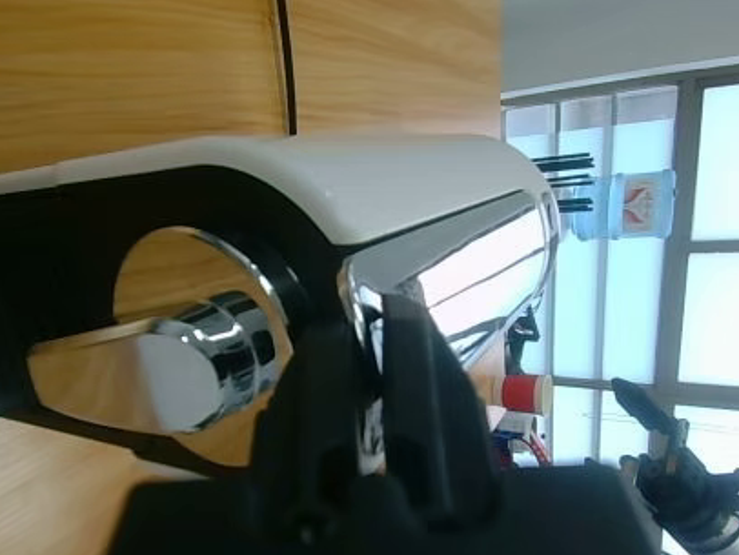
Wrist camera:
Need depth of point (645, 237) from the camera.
1.98 m
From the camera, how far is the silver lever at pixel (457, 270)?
0.15 m
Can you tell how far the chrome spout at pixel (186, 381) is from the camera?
0.12 m
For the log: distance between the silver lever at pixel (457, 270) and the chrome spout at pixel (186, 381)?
0.08 m
